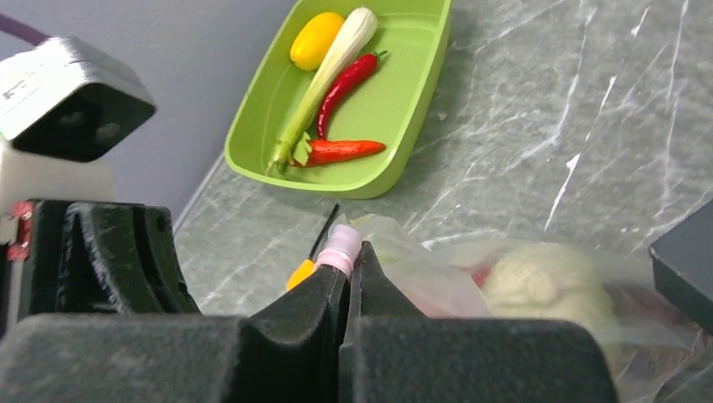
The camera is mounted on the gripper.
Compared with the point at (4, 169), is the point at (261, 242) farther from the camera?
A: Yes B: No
A
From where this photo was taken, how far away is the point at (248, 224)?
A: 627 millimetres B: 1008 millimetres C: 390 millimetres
A
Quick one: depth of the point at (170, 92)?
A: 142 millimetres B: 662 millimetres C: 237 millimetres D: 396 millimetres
B
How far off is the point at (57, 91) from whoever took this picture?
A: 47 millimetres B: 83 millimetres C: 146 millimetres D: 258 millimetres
C
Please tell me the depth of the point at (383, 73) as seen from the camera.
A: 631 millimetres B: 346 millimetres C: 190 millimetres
A
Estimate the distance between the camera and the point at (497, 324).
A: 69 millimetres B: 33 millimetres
B
